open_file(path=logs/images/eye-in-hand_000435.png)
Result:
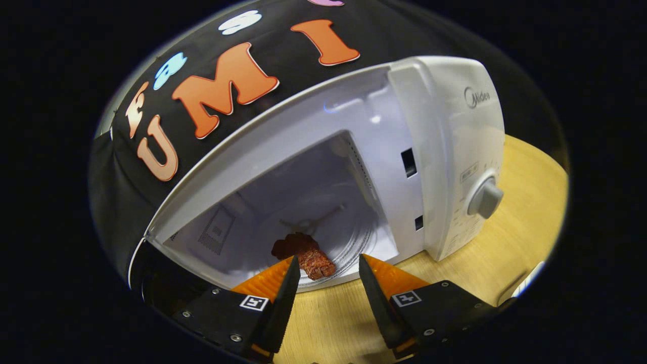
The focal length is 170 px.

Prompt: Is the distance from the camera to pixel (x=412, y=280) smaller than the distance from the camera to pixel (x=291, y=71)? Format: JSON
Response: {"answer": true}

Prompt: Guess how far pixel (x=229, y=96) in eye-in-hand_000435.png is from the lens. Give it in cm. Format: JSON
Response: {"answer_cm": 38.1}

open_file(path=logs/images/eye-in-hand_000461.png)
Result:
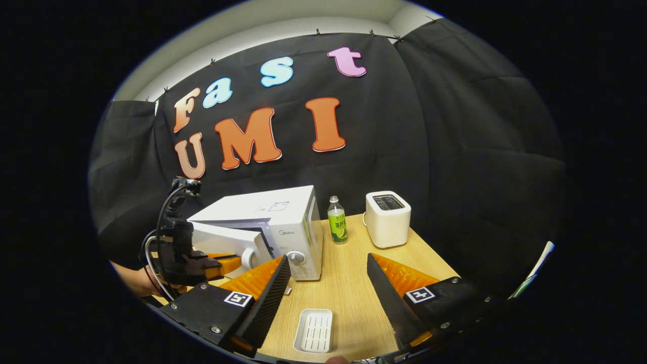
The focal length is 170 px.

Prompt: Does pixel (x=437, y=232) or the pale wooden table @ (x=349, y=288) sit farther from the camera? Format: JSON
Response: {"answer": "pixel (x=437, y=232)"}

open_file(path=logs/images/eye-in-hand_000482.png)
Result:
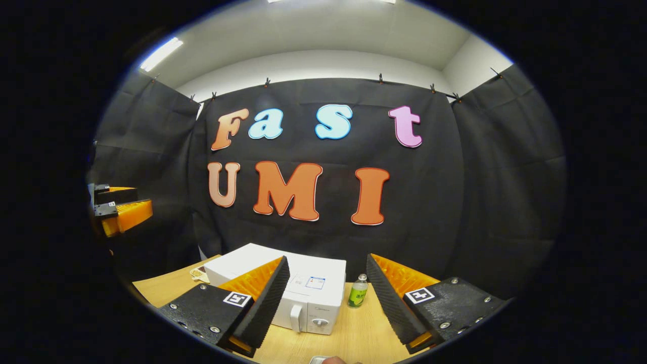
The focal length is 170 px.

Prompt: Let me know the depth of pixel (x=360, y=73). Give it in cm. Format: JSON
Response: {"answer_cm": 89.3}

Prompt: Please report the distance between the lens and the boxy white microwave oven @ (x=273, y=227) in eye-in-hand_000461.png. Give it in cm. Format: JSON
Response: {"answer_cm": 31.6}

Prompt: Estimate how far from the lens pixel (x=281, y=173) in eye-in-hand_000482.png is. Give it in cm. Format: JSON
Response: {"answer_cm": 79.7}

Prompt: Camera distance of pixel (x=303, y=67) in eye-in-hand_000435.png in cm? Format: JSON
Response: {"answer_cm": 37.3}

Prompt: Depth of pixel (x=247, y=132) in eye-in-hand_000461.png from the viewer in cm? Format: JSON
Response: {"answer_cm": 72.3}

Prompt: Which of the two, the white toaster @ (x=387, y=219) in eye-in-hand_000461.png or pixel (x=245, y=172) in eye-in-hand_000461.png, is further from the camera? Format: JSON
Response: {"answer": "pixel (x=245, y=172) in eye-in-hand_000461.png"}

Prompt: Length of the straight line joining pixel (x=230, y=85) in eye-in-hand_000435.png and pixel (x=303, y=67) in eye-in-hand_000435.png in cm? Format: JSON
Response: {"answer_cm": 24.8}

